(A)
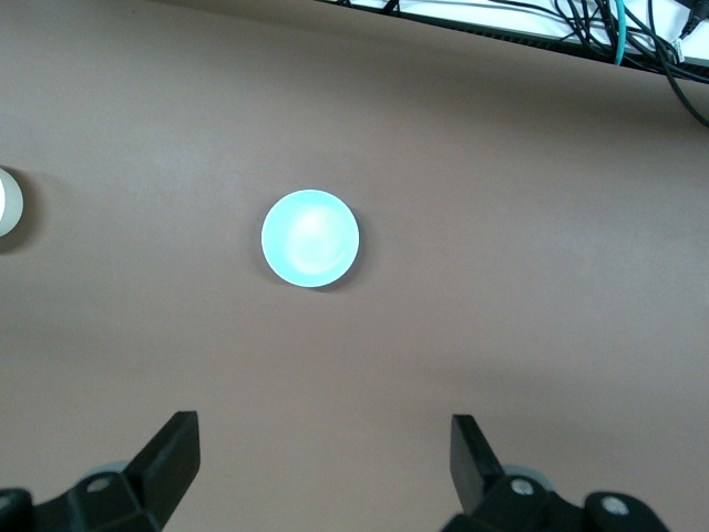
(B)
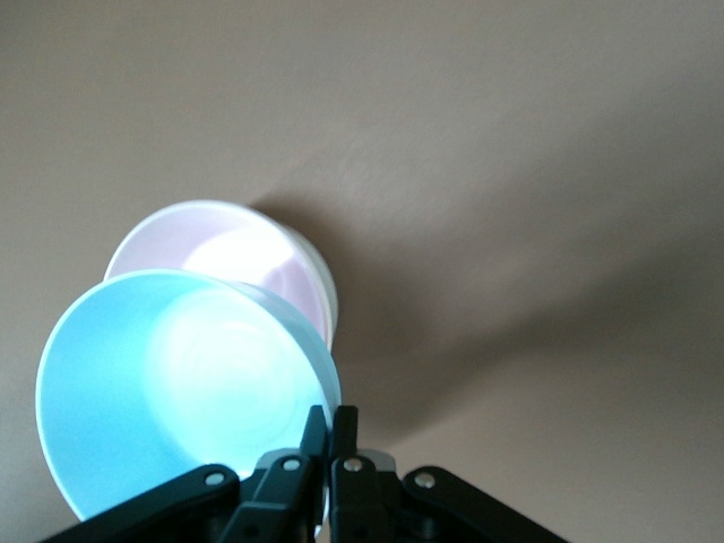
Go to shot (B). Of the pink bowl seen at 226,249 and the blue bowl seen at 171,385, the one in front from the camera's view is the blue bowl.
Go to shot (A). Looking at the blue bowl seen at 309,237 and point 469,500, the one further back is the blue bowl seen at 309,237.
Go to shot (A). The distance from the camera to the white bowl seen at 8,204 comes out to 54.0 centimetres.
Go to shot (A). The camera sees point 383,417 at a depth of 57.7 centimetres.
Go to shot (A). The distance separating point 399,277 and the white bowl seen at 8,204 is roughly 51.0 centimetres.
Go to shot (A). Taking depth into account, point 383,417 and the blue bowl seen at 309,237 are 26.1 centimetres apart.
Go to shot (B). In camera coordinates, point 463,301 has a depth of 23.6 centimetres.
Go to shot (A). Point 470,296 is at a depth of 57.4 centimetres.
